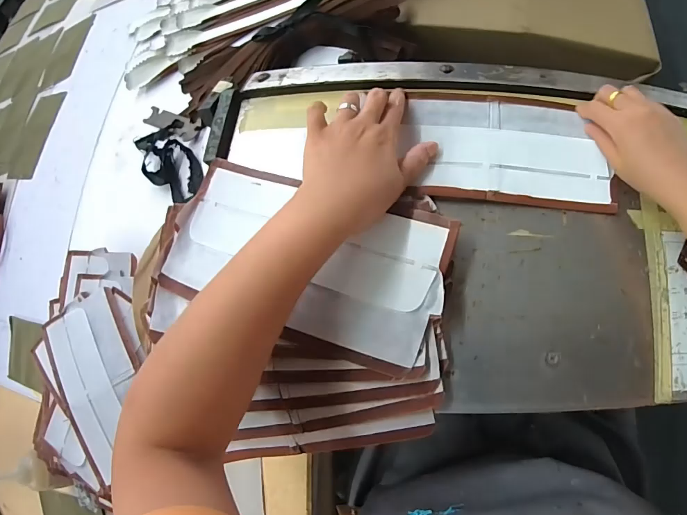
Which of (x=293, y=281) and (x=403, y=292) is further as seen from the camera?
(x=403, y=292)

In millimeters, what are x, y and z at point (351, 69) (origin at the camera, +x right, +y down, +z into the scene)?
(0, -180, 385)

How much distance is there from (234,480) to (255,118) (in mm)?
397

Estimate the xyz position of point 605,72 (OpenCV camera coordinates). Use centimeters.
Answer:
(37.6, -29.5, 51.5)

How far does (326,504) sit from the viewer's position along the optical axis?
49.9 cm

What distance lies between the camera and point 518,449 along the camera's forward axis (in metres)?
0.424

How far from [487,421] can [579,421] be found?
0.117 metres

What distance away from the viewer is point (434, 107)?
1.180 ft

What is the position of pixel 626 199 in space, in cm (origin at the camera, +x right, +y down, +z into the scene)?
(24.0, -5.6, 30.8)

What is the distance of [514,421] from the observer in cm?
43.8

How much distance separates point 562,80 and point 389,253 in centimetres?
23.8

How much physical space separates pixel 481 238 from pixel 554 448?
0.282 metres

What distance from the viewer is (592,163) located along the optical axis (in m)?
0.321

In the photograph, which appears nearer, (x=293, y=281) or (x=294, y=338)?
(x=293, y=281)

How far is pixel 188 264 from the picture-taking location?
0.349 m

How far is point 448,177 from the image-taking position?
1.111ft

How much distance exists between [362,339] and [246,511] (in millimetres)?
300

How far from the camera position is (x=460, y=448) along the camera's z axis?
43.7 centimetres

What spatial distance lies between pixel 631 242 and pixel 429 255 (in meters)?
0.176

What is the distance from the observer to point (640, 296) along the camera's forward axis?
0.287 metres
